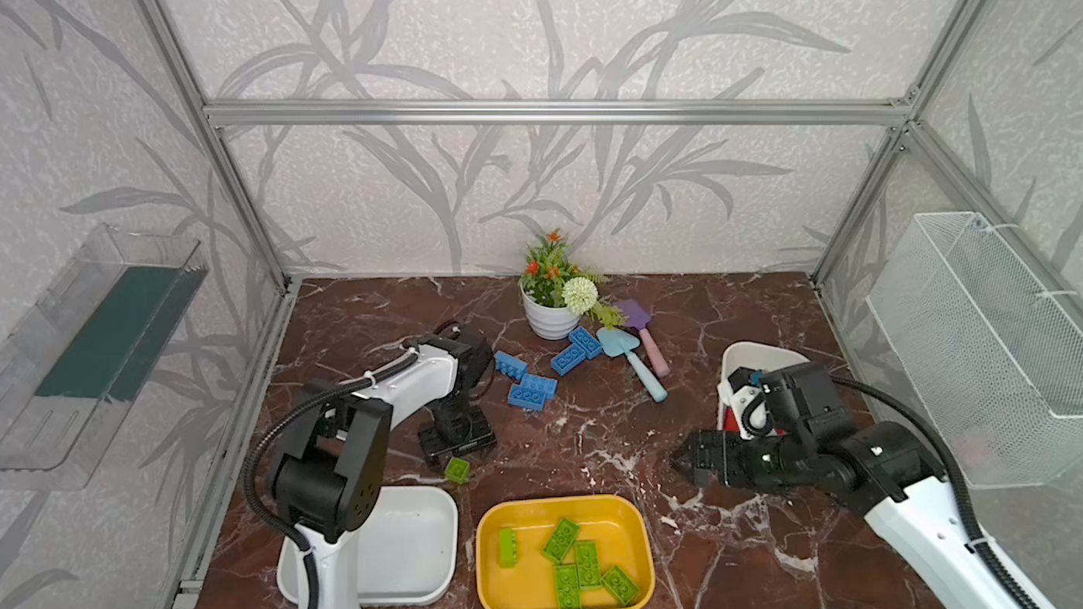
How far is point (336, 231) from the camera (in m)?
1.18
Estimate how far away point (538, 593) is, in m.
0.82
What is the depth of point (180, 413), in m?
0.94
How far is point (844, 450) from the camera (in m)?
0.51
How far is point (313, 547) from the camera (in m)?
0.56
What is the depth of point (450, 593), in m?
0.82
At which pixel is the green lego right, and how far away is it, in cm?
(558, 543), 85.1 cm
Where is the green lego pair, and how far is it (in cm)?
(617, 580), 81.5 cm
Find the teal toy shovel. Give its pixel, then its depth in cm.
(614, 343), 109.7 cm
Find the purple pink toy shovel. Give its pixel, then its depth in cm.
(635, 315), 116.2 cm
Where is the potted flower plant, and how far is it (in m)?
(558, 294), 1.013 m
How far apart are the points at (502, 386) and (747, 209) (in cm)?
61.1
